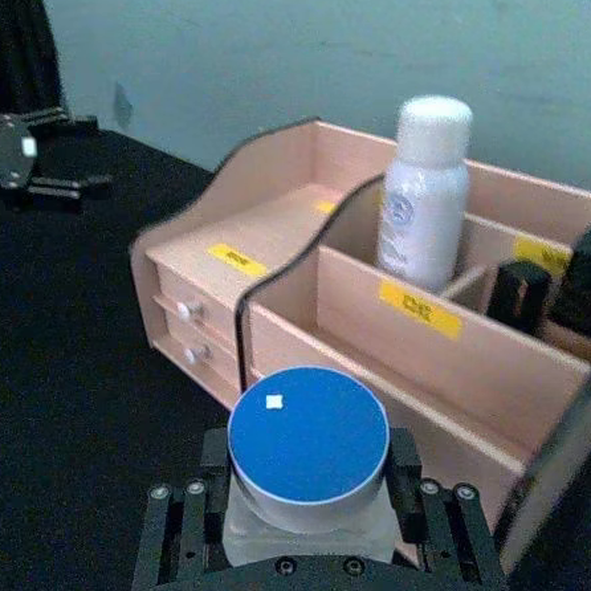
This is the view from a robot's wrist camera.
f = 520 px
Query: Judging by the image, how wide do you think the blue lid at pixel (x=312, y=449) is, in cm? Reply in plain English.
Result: The true width of the blue lid at pixel (x=312, y=449) is 4.4 centimeters.
